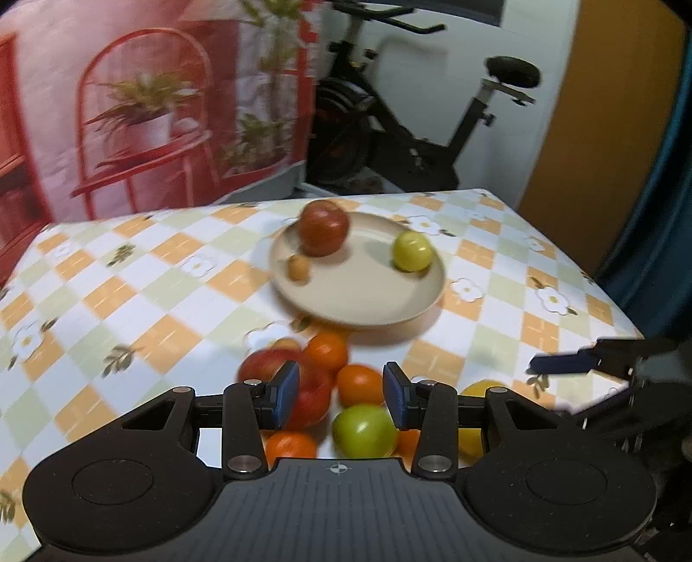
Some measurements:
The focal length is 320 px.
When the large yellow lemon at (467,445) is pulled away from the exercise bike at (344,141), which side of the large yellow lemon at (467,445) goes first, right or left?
Right.

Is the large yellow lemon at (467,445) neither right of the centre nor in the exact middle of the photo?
No.

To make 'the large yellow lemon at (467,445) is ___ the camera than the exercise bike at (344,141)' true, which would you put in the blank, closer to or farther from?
Closer to.

